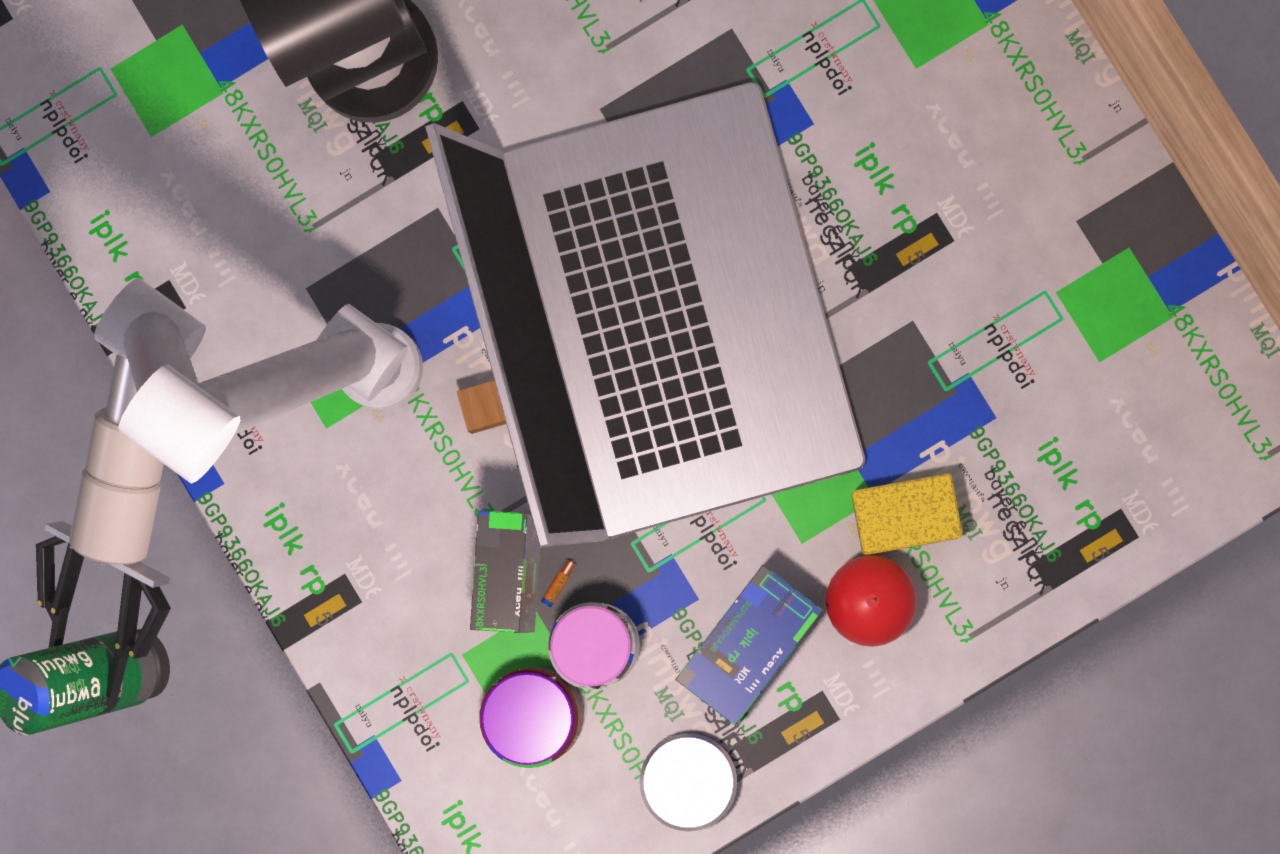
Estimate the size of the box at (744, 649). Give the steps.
Physical span ≈ 12.4 cm
Edge pixels: (704, 702), (792, 587)
Span in the image = √((792 − 704)² + (702 − 587)²) = 145 px
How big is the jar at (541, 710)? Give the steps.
Physical span ≈ 8.9 cm
Edge pixels: (485, 739), (578, 693)
Span in the image = √((578 − 485)² + (739 − 693)²) = 104 px
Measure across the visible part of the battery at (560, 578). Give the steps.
Physical span ≈ 4.4 cm
Edge pixels: (545, 604), (571, 561)
Span in the image = √((571 − 545)² + (604 − 561)²) = 50 px
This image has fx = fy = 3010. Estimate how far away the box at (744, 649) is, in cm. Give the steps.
Distance from the camera = focal length × physical span ÷ span in the image = 3010 × 12.4 ÷ 145 = 257.4 cm
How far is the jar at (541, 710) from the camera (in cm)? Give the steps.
Distance from the camera = focal length × physical span ÷ span in the image = 3010 × 8.9 ÷ 104 = 257.6 cm
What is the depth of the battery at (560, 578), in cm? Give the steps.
Distance from the camera = focal length × physical span ÷ span in the image = 3010 × 4.4 ÷ 50 = 264.9 cm
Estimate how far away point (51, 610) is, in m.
2.354
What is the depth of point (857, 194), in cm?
267.4
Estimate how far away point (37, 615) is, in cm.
352.1
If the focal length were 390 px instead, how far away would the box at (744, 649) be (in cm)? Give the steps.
Distance from the camera = focal length × physical span ÷ span in the image = 390 × 12.4 ÷ 145 = 33.4 cm
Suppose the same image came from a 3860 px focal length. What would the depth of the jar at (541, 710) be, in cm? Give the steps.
Distance from the camera = focal length × physical span ÷ span in the image = 3860 × 8.9 ÷ 104 = 330.3 cm
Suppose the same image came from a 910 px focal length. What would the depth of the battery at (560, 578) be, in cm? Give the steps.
Distance from the camera = focal length × physical span ÷ span in the image = 910 × 4.4 ÷ 50 = 80.1 cm
